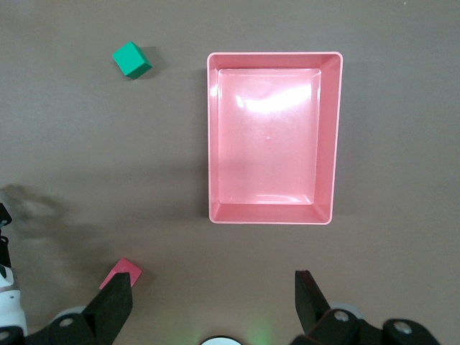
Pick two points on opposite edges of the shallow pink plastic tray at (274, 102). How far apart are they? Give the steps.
True size ≈ 32.6 cm
Edges: (275, 52), (275, 223)
Apparent size = 223 - 52 = 171 px
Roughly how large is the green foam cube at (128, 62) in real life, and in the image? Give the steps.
True size ≈ 5.6 cm
Edges: (120, 68), (143, 52)
Apparent size = sqrt((143 - 120)^2 + (68 - 52)^2) = 28 px
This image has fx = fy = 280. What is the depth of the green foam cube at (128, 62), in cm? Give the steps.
Distance from the camera = focal length * true size / apparent size = 280 * 5.6 / 28 = 56.0 cm
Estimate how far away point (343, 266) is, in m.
0.668
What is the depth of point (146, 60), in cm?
57.3
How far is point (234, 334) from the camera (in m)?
0.719
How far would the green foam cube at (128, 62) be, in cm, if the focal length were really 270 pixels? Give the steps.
Distance from the camera = focal length * true size / apparent size = 270 * 5.6 / 28 = 54.0 cm
